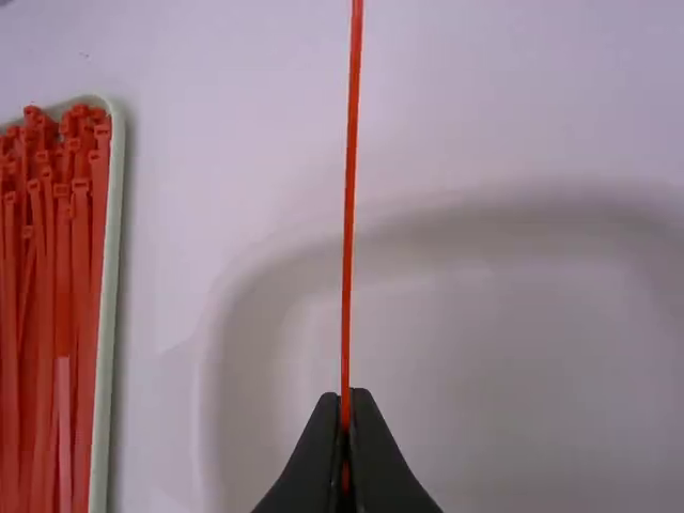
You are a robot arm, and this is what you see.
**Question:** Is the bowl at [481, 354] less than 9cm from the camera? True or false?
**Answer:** false

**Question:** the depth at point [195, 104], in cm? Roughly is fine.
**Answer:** 25

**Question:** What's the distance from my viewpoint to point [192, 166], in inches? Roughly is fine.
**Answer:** 10

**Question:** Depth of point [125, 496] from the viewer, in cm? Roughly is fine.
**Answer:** 21

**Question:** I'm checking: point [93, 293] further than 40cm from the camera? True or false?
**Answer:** false

